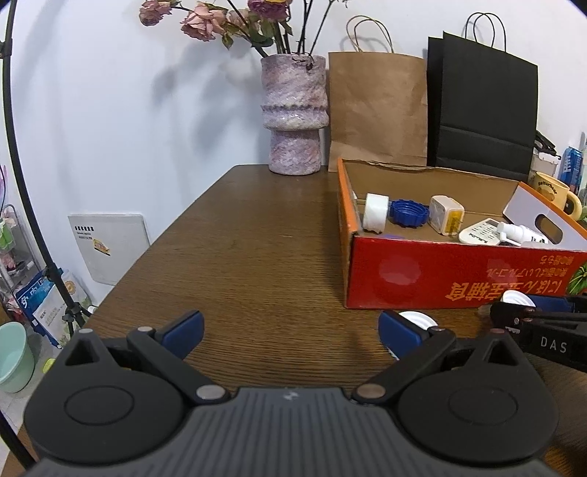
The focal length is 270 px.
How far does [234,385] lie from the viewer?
0.523 feet

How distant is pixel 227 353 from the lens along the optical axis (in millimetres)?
182

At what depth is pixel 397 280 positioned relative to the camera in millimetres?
194

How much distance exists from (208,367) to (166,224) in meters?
0.69

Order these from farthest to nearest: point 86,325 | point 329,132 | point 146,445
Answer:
point 329,132, point 86,325, point 146,445

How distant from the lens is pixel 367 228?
314 mm

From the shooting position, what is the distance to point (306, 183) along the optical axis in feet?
1.59

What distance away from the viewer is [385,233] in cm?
32.3

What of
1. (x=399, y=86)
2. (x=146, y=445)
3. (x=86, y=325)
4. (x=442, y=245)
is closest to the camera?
(x=146, y=445)

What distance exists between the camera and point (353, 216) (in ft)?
0.66

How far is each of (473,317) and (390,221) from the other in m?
0.18

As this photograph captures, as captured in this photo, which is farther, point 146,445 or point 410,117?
point 410,117

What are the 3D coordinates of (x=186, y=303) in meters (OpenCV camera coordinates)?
(-0.093, 0.052, 0.226)

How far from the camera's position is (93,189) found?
740 mm

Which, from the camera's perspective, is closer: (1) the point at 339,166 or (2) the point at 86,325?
(2) the point at 86,325

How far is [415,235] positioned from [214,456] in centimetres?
33.1

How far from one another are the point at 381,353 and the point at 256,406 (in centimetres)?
15.0

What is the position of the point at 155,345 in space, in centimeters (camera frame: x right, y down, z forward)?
(-4.6, 3.4, 8.0)

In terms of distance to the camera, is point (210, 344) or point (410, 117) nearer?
point (210, 344)

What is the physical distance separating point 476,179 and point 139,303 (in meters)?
0.48

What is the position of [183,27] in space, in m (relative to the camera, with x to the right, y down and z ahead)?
(-0.173, -0.346, 0.308)

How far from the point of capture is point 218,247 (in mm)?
305

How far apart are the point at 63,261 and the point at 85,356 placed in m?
1.35
